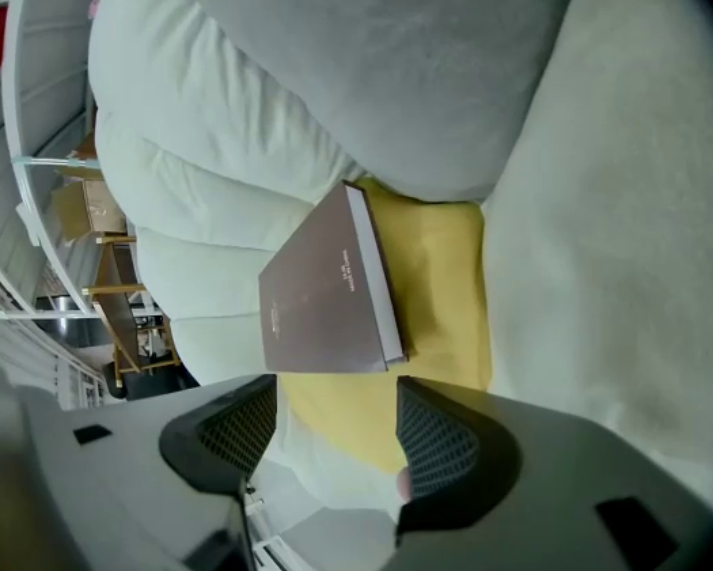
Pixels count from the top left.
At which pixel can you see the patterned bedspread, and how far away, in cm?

The camera can't see the patterned bedspread from here.

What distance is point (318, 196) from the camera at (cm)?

25.4 centimetres

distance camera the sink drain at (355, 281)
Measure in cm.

I don't see a sink drain.

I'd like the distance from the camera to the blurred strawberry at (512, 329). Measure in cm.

This photo doesn't show any blurred strawberry.

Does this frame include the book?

Yes

